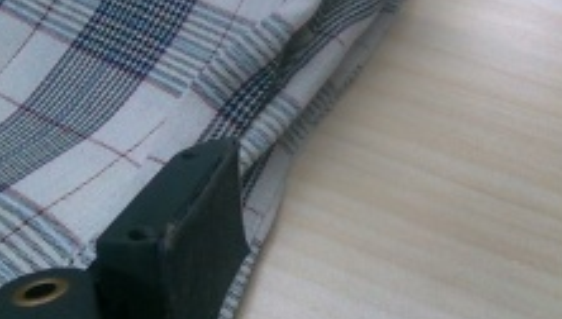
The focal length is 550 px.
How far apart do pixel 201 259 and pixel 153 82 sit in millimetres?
143

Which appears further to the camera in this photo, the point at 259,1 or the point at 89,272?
the point at 259,1

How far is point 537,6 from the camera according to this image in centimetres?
24.9

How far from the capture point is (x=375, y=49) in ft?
0.807

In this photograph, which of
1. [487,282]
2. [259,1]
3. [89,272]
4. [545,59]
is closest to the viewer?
[89,272]

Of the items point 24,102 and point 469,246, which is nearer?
point 469,246

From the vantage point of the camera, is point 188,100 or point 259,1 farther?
point 259,1

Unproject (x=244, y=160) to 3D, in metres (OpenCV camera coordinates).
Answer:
(-0.011, 0.000, 0.189)

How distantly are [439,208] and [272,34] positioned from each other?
0.086 meters

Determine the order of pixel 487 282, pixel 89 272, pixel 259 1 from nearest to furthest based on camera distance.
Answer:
pixel 89 272, pixel 487 282, pixel 259 1

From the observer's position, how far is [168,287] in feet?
0.235

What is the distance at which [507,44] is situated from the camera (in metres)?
0.238

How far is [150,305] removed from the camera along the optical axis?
7.2 cm

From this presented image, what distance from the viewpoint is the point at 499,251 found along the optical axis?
7.19 inches

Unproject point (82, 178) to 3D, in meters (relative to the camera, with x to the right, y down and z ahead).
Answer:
(-0.063, 0.006, 0.190)

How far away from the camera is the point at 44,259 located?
6.71 inches

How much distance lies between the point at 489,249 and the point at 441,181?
32 millimetres

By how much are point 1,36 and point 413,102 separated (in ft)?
0.551

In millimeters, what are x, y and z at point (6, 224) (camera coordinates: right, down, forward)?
(-81, 19, 177)

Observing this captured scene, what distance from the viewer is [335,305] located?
182 millimetres

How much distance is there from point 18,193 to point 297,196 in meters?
0.091

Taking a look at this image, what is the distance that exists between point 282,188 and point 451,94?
3.26 inches

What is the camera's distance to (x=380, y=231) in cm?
19.4
